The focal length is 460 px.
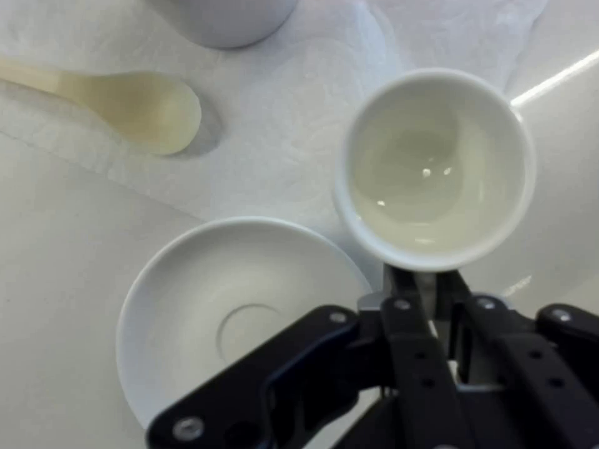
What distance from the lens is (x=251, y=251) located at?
21.2cm

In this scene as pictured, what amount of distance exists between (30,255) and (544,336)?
0.230 m

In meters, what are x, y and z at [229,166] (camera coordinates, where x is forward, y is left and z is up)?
(0.224, 0.033, 0.028)

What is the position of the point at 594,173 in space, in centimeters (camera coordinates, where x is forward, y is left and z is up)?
(20.9, -14.1, 2.4)

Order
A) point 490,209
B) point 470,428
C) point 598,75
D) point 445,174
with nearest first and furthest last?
point 470,428, point 490,209, point 445,174, point 598,75

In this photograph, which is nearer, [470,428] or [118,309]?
[470,428]

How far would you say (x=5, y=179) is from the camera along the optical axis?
23.4 cm

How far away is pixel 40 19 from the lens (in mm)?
227

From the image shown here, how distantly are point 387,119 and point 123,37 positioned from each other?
0.137 m

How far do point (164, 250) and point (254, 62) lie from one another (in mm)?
97

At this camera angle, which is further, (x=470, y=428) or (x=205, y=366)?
(x=205, y=366)

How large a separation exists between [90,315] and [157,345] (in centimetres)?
4.3

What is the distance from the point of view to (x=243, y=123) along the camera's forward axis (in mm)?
222

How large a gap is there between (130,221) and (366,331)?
150mm

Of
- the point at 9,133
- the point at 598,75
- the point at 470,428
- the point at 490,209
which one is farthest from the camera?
the point at 9,133

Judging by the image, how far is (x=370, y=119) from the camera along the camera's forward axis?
0.517 ft

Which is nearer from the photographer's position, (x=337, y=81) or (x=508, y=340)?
(x=508, y=340)

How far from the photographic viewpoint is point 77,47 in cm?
22.6

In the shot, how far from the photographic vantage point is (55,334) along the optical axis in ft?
0.782

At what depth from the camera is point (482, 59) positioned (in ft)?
0.688

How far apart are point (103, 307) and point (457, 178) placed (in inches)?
7.05

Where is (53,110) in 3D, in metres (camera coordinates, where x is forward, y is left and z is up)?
(0.229, 0.117, 0.054)

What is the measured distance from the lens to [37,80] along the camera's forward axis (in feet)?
0.733
